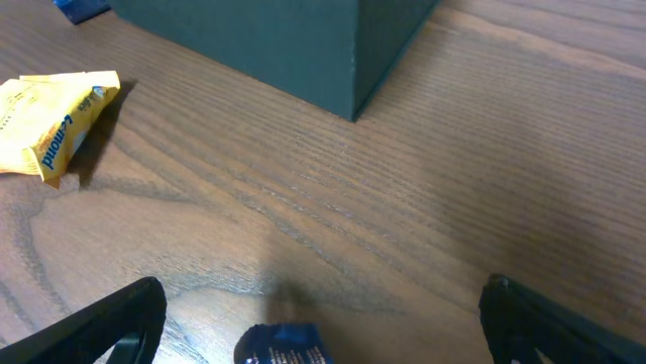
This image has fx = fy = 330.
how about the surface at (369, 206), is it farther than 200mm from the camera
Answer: No
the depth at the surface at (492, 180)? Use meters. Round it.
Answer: ~0.17m
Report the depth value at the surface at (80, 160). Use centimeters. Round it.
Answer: ~19cm
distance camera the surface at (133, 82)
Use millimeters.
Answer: ~214mm
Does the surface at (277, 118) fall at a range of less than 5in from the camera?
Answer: No
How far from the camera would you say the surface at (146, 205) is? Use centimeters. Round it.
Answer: ~17cm
